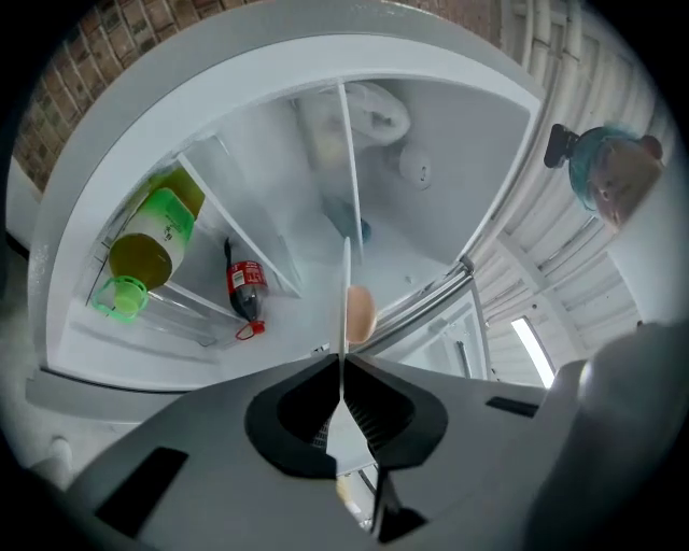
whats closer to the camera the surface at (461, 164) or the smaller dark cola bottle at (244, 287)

the surface at (461, 164)

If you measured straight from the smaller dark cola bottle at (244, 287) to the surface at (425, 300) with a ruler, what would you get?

448 millimeters

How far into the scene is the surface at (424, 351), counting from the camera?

356 millimeters

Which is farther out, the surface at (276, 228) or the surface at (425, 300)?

the surface at (276, 228)

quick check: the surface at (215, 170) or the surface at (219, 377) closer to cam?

the surface at (215, 170)

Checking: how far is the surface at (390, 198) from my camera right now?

512 millimeters

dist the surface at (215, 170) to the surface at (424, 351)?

667 millimeters

